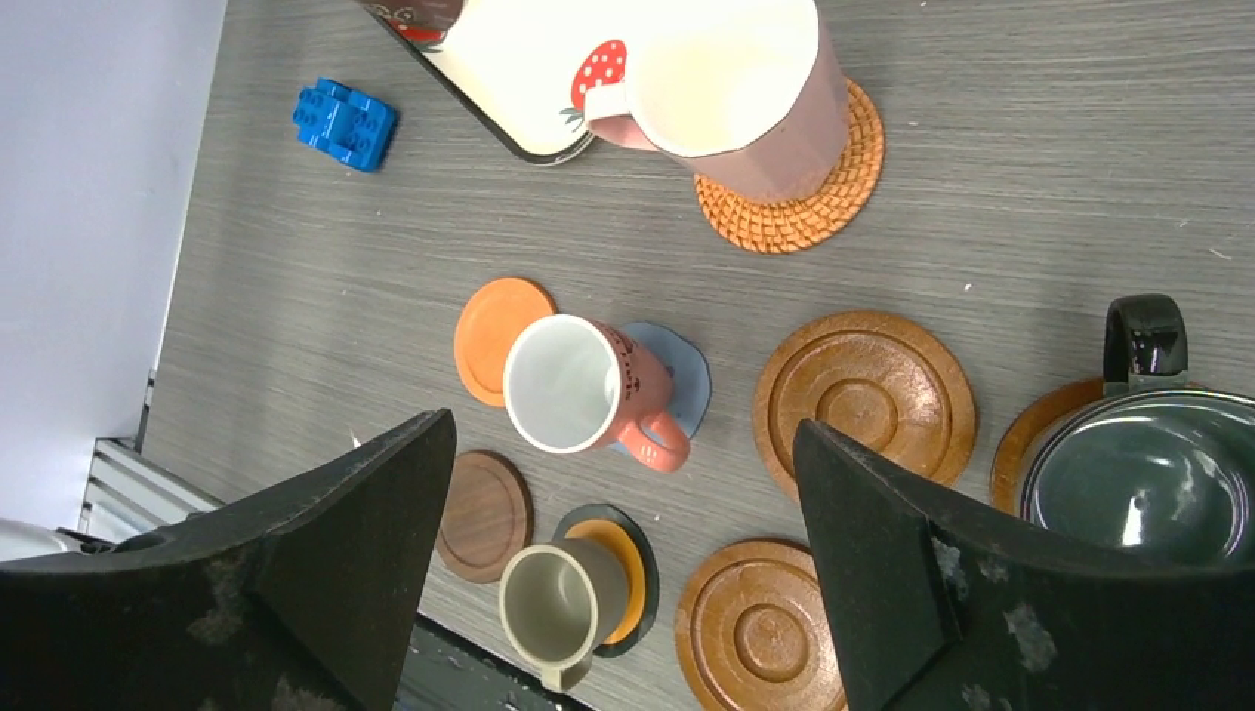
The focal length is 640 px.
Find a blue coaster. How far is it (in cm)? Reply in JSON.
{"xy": [677, 354], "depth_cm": 38.3}
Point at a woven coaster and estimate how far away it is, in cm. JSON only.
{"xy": [777, 228], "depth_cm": 35.5}
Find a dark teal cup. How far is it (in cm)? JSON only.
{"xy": [1138, 480], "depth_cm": 26.7}
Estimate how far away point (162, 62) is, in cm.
68.6
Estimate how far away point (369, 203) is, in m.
0.525
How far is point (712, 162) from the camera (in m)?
0.263
